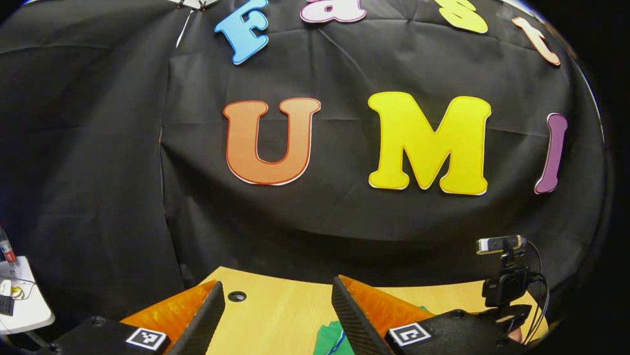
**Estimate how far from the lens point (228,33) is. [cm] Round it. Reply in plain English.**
Point (228,33) is at a depth of 56 centimetres.

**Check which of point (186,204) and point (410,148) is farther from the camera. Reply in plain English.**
Of point (186,204) and point (410,148), the one farther from the camera is point (186,204).

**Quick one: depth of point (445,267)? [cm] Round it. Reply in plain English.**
Point (445,267) lies at roughly 53 centimetres from the camera.

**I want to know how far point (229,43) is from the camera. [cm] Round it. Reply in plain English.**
In camera coordinates, point (229,43) has a depth of 56 centimetres.

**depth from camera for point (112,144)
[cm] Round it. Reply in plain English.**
The z-distance from the camera to point (112,144) is 42 centimetres.

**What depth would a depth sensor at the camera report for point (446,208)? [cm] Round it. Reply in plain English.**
From where the picture was taken, point (446,208) is about 50 centimetres away.

